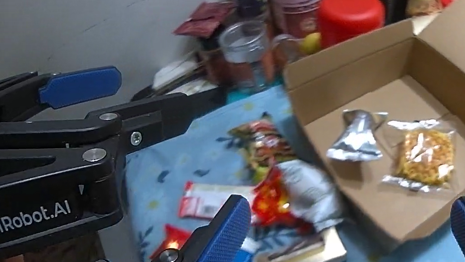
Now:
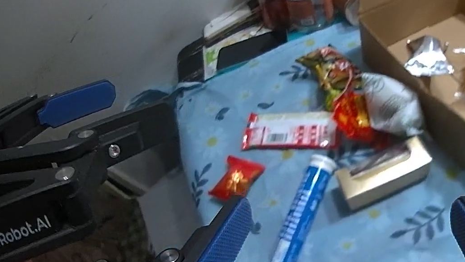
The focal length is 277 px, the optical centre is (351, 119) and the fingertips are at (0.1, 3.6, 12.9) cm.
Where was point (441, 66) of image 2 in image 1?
[368, 150]
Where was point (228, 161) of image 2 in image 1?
[166, 229]
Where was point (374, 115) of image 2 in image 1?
[295, 202]
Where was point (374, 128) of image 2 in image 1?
[294, 215]
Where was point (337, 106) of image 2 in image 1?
[258, 192]
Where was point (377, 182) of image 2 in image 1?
out of view
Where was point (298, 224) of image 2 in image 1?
out of view
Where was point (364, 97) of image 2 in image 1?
[283, 185]
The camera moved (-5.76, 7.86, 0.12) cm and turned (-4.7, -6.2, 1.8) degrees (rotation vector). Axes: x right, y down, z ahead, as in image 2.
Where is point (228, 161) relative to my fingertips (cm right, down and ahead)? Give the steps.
In image 1: (166, 229)
Lens distortion: too large to triangulate
Depth ≈ 33.7 cm
Right of the camera ≈ -16.1 cm
Down from the camera ≈ 5.5 cm
Offset = (right, down, depth) − fingertips = (-16.1, 5.5, 33.7) − (0.1, 3.6, 12.9) = (-16.2, 1.9, 20.8) cm
If I closed now, would that point be between the fingertips? no
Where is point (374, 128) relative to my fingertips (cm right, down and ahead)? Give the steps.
In image 1: (294, 215)
Lens distortion: too large to triangulate
Depth ≈ 32.7 cm
Right of the camera = (x − centre x) × depth / focal length = (374 − 351) × 32.7 / 277 = 2.7 cm
Down from the camera = (y − centre y) × depth / focal length = (128 − 119) × 32.7 / 277 = 1.1 cm
Offset = (right, down, depth) − fingertips = (2.7, 1.1, 32.7) − (0.1, 3.6, 12.9) = (2.6, -2.5, 19.8) cm
If I closed now, would that point be between the fingertips? no
